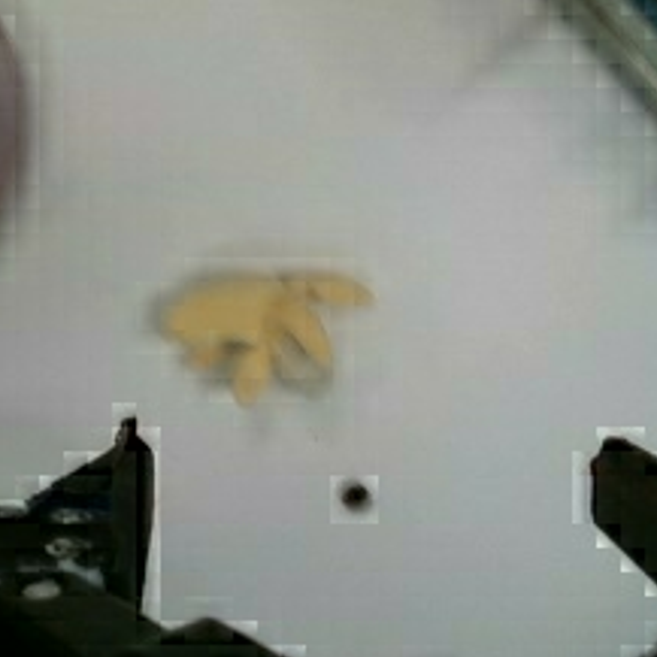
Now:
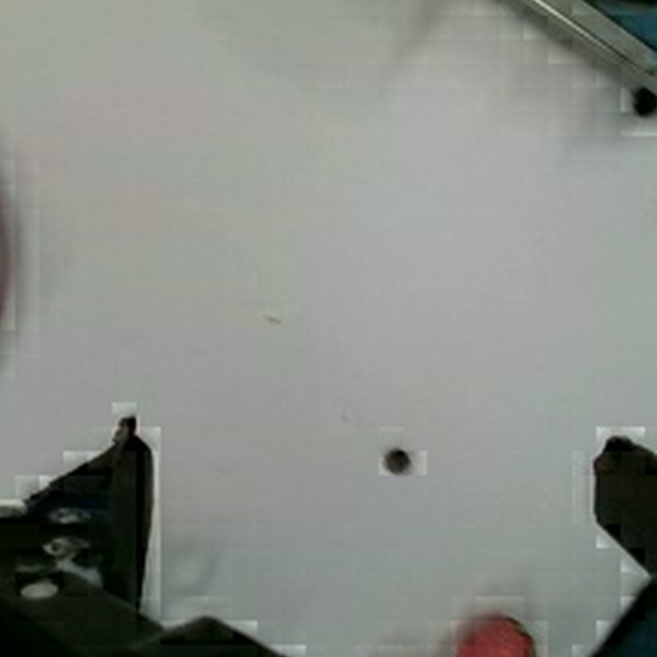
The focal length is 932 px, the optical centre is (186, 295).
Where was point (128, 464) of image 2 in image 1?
on the gripper
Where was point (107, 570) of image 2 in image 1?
on the gripper
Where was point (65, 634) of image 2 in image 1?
on the gripper
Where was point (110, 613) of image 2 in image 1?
on the gripper
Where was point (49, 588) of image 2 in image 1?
on the gripper
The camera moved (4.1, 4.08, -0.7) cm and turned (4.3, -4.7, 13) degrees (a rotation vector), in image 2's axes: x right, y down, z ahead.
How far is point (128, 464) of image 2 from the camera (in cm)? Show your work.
Same point in image 1: it moves with the camera, so can't triangulate
Estimated depth ≈ 14.0 cm
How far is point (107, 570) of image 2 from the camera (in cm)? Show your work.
Same point in image 1: it moves with the camera, so can't triangulate
Estimated depth ≈ 11.1 cm
